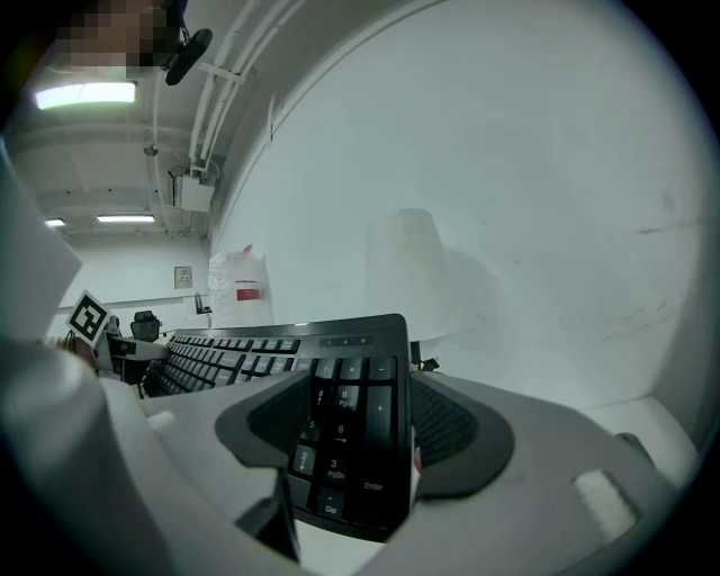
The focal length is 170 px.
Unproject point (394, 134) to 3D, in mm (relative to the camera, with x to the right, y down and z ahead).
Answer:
(89, -393, 353)

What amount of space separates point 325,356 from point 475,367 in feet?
1.043

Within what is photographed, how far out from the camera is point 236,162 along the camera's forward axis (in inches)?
63.15

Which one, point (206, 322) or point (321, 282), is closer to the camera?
point (321, 282)

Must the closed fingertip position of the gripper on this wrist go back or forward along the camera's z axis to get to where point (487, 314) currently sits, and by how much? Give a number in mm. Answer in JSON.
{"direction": "forward", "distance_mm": 159}

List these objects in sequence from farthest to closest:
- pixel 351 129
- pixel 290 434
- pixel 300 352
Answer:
1. pixel 351 129
2. pixel 300 352
3. pixel 290 434

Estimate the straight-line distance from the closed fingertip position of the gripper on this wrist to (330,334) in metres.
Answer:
0.030

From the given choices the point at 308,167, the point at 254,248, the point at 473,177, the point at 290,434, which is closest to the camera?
the point at 290,434

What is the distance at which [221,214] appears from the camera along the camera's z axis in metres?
2.227

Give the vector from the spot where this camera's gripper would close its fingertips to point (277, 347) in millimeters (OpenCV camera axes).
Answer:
(-62, -1, 23)

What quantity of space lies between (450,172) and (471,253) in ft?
0.568

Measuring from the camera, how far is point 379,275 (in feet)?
0.765

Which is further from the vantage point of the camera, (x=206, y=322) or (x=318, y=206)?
(x=206, y=322)

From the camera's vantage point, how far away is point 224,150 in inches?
70.64

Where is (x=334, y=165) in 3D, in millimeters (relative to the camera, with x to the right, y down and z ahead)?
(-84, -397, 495)

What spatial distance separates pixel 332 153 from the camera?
1.639ft

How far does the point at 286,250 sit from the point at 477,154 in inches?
28.95

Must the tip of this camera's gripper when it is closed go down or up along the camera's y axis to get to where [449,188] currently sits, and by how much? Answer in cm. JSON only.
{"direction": "up", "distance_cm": 24.8}

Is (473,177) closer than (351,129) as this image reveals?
Yes

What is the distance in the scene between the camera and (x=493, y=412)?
0.050 m

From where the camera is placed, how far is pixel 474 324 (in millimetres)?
281

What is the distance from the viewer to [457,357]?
303 millimetres

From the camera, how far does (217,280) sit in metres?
0.714

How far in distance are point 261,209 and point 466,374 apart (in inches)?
48.29

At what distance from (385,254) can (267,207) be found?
0.942m

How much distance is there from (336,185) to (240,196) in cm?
147.3

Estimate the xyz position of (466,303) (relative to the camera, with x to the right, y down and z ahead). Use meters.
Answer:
(0.201, 0.034, 0.291)
